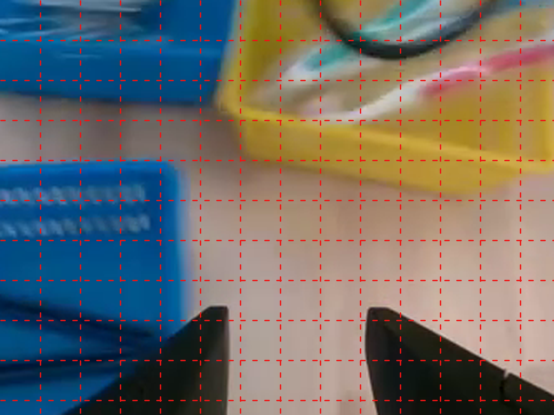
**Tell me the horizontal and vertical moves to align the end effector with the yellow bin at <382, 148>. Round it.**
Right: 5 centimeters; up: 1 centimeter

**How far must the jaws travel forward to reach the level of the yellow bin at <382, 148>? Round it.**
15 centimeters

